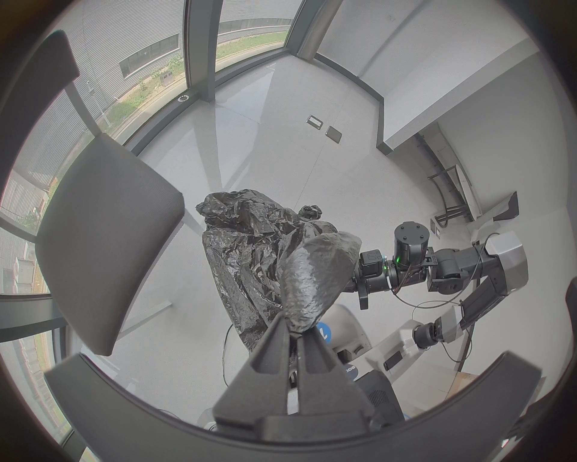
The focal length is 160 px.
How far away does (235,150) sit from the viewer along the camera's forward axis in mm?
754

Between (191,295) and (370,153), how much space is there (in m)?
1.548

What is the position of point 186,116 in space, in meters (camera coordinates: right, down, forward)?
(-0.605, -0.684, 0.691)

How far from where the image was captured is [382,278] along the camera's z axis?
24.9cm

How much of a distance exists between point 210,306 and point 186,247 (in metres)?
0.271

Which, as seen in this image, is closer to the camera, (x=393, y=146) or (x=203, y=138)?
(x=203, y=138)

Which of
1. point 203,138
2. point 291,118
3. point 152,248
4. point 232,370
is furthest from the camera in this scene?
point 291,118

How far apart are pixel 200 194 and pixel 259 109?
713 millimetres

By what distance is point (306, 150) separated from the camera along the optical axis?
2.974 feet

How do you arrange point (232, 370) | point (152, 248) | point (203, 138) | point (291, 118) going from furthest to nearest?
point (291, 118), point (203, 138), point (232, 370), point (152, 248)

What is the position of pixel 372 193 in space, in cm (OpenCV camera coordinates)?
(61.0, -27.8, 102.5)

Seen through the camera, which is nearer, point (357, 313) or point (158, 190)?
point (158, 190)

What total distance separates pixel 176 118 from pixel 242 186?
0.627 m

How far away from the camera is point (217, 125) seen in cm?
74.5

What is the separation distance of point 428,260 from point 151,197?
502 millimetres

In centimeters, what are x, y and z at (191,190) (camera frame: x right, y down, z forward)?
(-45.0, -19.4, 64.5)

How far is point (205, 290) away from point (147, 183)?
513mm

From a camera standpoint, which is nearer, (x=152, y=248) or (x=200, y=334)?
(x=152, y=248)

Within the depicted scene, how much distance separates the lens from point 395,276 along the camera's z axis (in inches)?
9.47

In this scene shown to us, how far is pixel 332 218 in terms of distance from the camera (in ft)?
2.836

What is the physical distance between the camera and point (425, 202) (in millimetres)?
1348

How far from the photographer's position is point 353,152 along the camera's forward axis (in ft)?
3.474

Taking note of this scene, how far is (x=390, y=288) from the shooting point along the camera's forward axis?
0.245 meters
